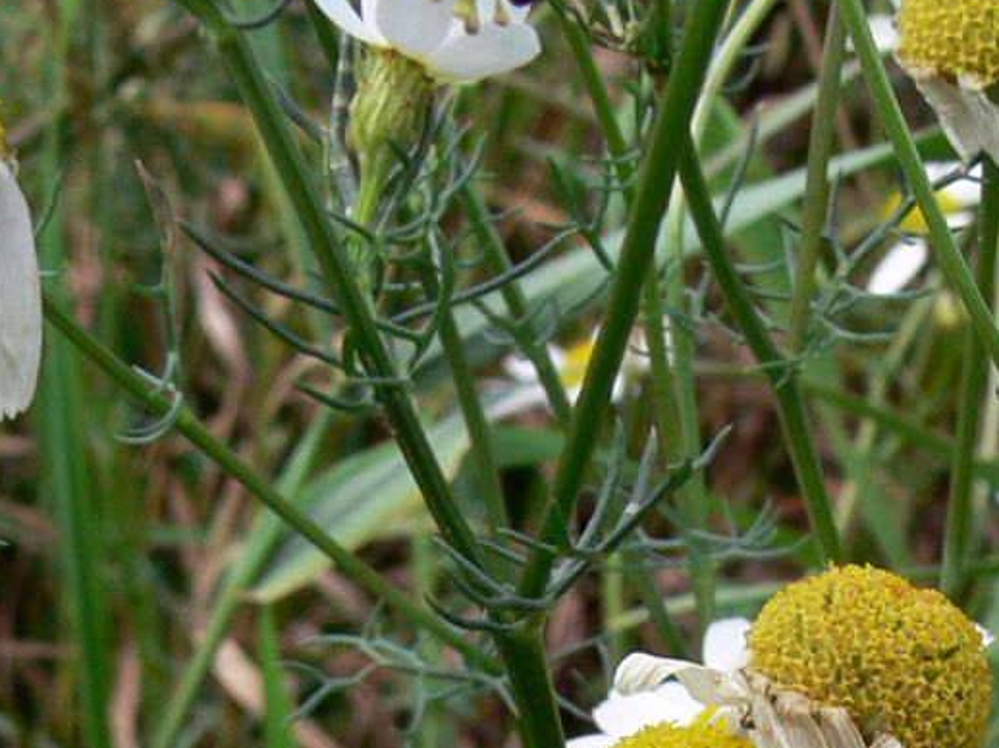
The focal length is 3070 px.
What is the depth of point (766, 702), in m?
0.16
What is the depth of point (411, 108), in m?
0.17
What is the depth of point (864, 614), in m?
0.16
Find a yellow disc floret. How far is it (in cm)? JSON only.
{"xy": [878, 660], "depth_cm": 15.9}
